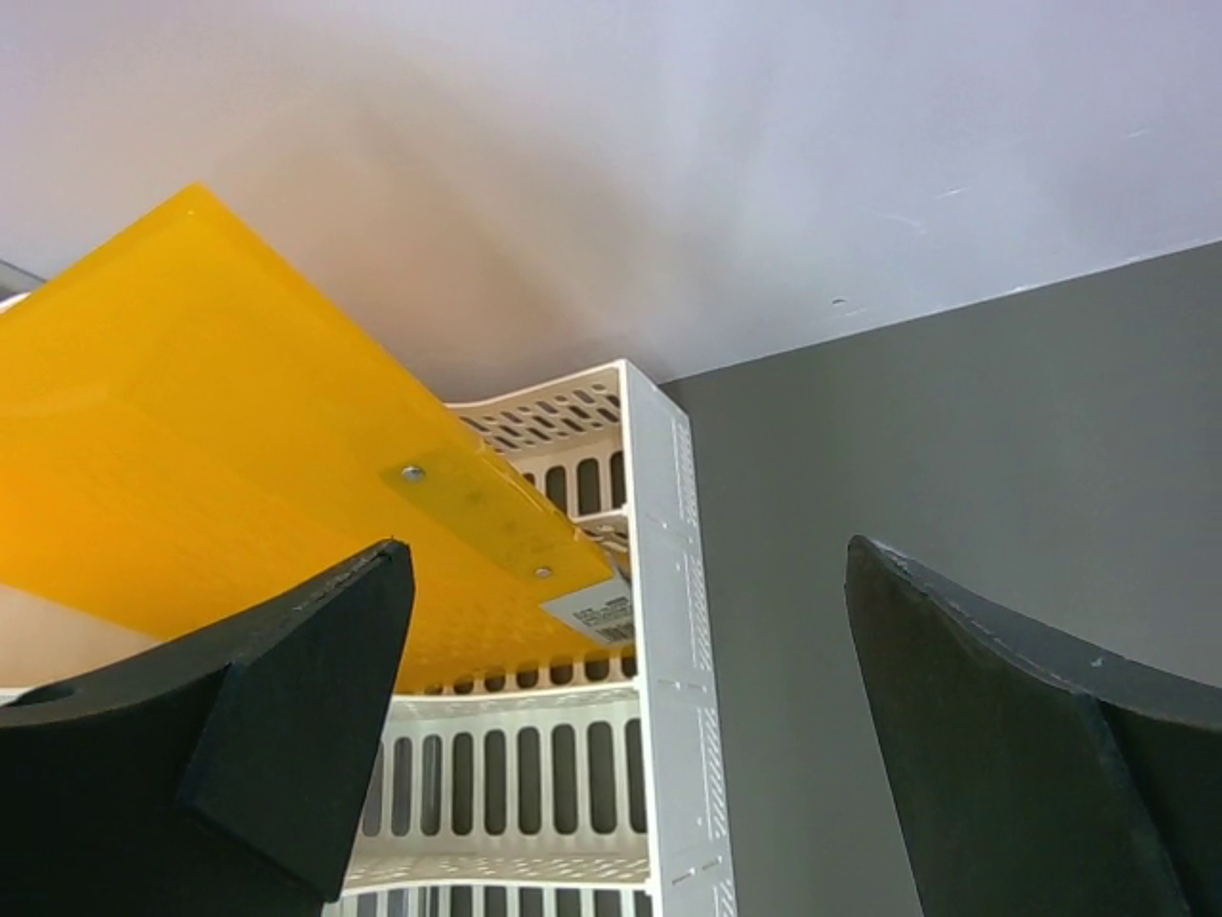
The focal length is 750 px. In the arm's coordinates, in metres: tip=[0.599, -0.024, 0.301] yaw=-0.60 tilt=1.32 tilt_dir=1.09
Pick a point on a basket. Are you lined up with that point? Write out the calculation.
Basket: at (573, 765)
Going straight down, the gripper lands at: (860, 697)
Offset right in the image ≈ -0.162 m
Offset up in the image ≈ -0.029 m
Image right, in the arm's axes = (cos(yaw), sin(yaw)) = (cos(-0.60), sin(-0.60)) = (0.825, -0.565)
Image up, in the arm's axes = (-sin(yaw), cos(yaw)) = (0.565, 0.825)
Move = offset right × image right + offset up × image up = -0.162 × (0.825, -0.565) + (-0.029) × (0.565, 0.825) = (-0.150, 0.068) m
Goal = tip + move = (0.599, -0.024) + (-0.150, 0.068) = (0.449, 0.044) m
Length of the move = √((-0.150)² + 0.068²) = 0.165 m
Lined up (within 0.02 m)? 0.165 ≥ 0.02, so no
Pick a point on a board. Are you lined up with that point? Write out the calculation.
Board: at (191, 421)
Going straight down, the gripper lands at: (860, 697)
Offset right in the image ≈ -0.165 m
Offset up in the image ≈ 0.070 m
Image right, in the arm's axes = (cos(yaw), sin(yaw)) = (cos(-0.60), sin(-0.60)) = (0.825, -0.565)
Image up, in the arm's axes = (-sin(yaw), cos(yaw)) = (0.565, 0.825)
Move = offset right × image right + offset up × image up = -0.165 × (0.825, -0.565) + 0.070 × (0.565, 0.825) = (-0.097, 0.151) m
Goal = tip + move = (0.599, -0.024) + (-0.097, 0.151) = (0.502, 0.127) m
Length of the move = √((-0.097)² + 0.151²) = 0.179 m
Lined up (within 0.02 m)? 0.179 ≥ 0.02, so no
